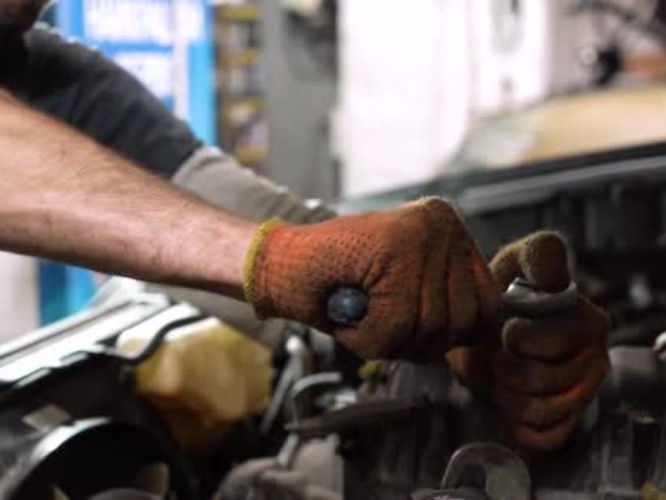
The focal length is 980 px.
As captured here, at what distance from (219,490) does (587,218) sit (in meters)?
1.03

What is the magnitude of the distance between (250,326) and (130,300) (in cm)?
24

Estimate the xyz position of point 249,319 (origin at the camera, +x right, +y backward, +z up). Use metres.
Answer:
(-0.11, -1.31, -0.09)

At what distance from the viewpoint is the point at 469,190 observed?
1919 mm

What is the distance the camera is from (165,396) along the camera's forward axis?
124cm

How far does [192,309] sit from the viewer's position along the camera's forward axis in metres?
1.37

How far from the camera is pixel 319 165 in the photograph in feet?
19.2

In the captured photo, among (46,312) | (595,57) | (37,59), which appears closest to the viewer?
(37,59)

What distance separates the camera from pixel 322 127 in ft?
19.0

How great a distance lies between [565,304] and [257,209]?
654 millimetres

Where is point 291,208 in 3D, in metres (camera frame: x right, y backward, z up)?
(-0.06, -1.42, 0.06)

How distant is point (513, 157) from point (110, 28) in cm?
146

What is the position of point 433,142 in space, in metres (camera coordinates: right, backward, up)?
(0.52, -5.02, 0.55)

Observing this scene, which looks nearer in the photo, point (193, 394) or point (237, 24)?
point (193, 394)

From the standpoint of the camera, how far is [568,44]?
4.79 m

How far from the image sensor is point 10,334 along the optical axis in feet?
7.63

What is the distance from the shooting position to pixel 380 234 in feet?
2.32

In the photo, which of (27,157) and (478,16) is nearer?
(27,157)

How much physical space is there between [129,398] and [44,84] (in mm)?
559

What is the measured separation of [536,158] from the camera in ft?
6.77

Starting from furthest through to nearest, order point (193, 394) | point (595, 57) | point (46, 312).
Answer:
point (595, 57) > point (46, 312) > point (193, 394)

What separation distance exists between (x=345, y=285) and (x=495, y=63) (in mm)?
4264

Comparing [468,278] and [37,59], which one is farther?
[37,59]
